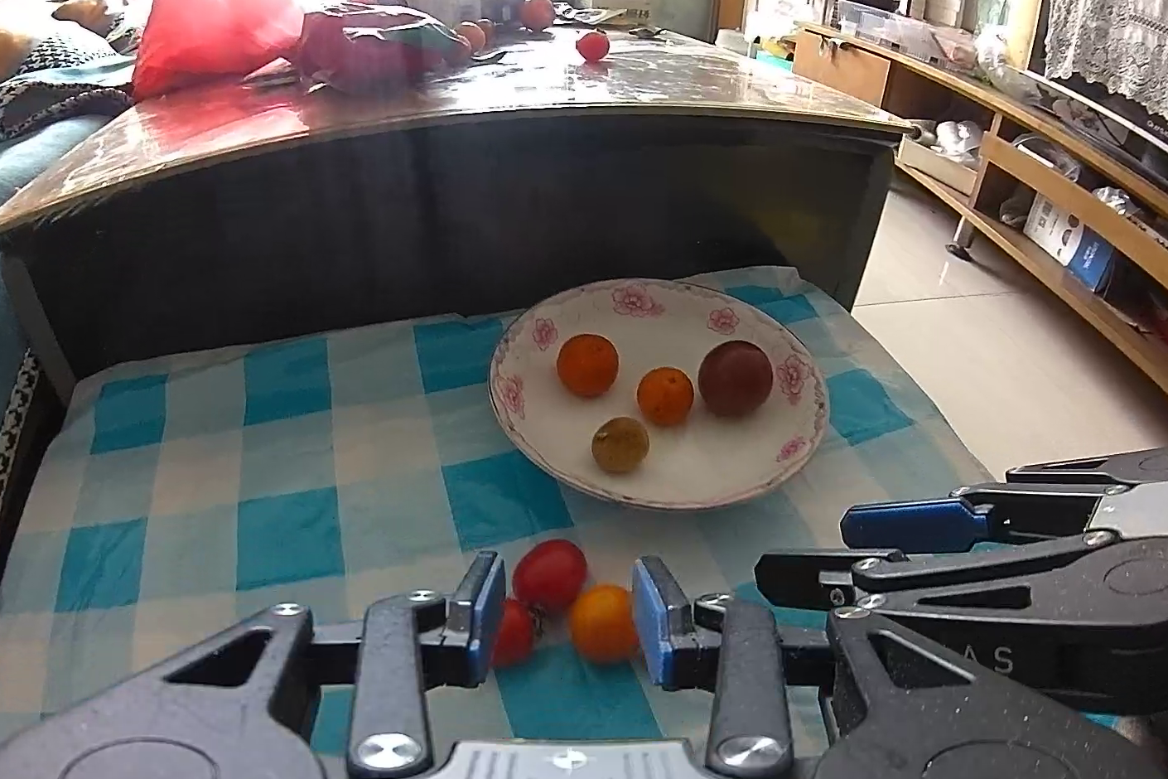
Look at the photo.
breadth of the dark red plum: 4.2 centimetres
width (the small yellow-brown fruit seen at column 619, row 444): 2.9 centimetres
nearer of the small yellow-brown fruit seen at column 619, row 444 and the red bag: The small yellow-brown fruit
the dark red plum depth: 31.8 centimetres
